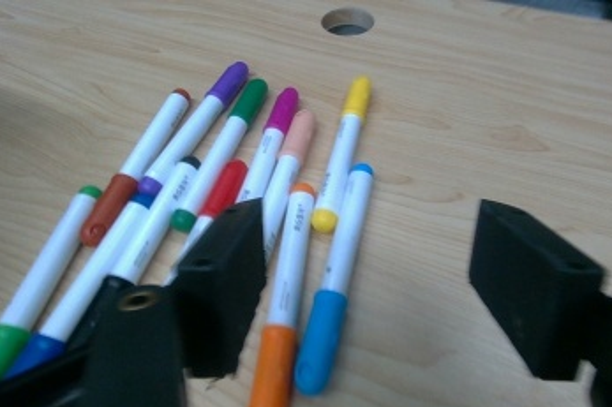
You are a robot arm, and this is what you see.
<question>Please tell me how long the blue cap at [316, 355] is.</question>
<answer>About 4.7 centimeters.</answer>
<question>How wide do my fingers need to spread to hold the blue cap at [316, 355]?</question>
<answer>About 1.6 centimeters.</answer>
